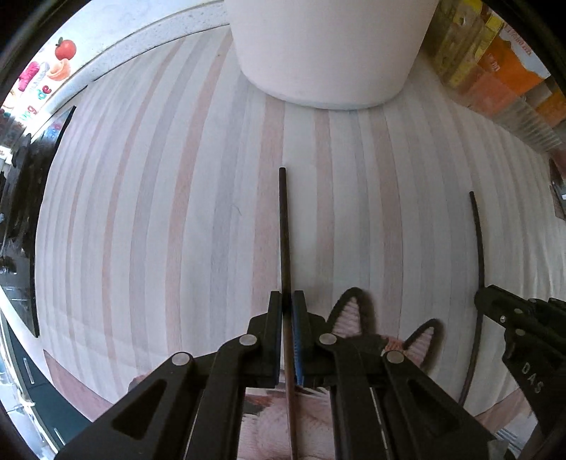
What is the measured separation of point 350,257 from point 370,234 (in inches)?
0.78

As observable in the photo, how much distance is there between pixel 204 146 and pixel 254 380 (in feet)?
0.491

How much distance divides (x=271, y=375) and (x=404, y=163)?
153mm

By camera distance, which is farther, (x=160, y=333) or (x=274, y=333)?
(x=160, y=333)

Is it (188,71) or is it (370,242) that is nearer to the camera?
(370,242)

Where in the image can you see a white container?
(325, 53)

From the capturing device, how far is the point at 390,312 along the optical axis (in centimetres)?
12.4

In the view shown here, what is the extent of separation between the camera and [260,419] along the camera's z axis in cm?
11.0

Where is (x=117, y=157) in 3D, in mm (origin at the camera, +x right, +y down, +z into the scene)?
(-159, -77, 148)

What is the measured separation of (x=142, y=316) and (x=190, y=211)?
0.290 feet

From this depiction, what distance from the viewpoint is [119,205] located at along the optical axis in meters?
0.141

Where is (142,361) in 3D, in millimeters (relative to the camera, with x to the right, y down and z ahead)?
(-117, 98, 126)

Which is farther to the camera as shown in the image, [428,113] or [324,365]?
[428,113]

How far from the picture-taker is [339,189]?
0.134 m

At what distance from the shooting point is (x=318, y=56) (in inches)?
4.02

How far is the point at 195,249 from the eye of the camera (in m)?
0.133

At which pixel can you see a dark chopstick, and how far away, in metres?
[285,241], 0.132 metres

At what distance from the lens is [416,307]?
122 millimetres

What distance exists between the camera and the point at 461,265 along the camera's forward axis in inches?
4.79
